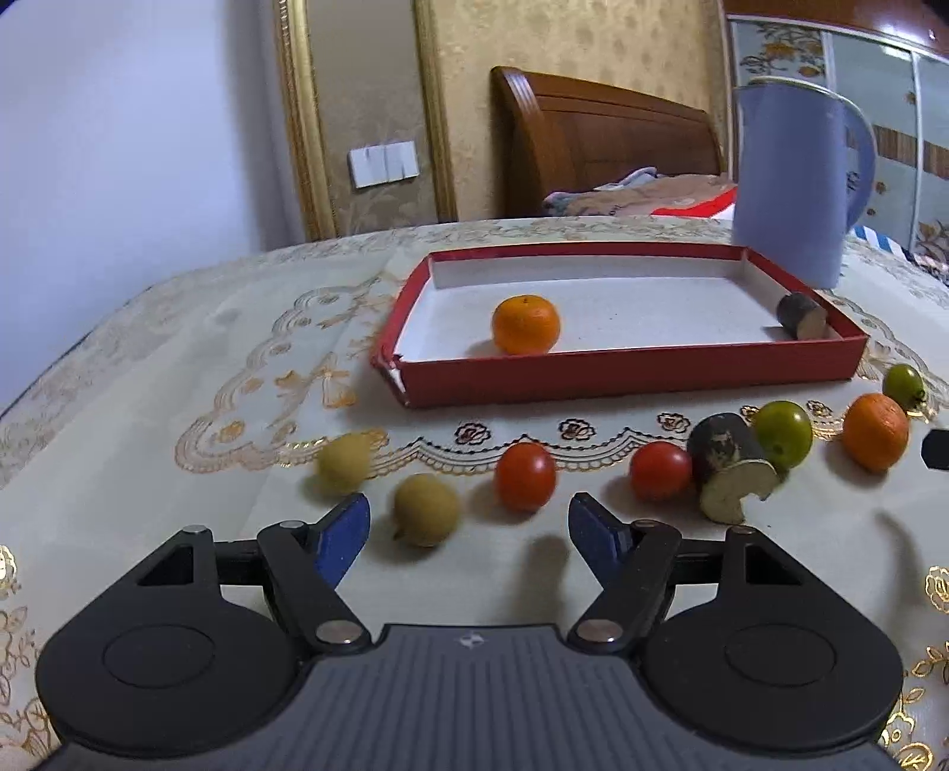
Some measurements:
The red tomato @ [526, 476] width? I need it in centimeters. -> 3 centimeters.
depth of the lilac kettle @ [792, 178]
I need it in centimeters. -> 34 centimeters.
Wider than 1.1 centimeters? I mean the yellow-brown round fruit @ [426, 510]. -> Yes.
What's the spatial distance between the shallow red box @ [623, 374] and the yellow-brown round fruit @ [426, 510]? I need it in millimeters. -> 134 millimeters.
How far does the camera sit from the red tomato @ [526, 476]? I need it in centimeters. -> 18 centimeters.
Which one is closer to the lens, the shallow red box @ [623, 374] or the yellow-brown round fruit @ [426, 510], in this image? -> The yellow-brown round fruit.
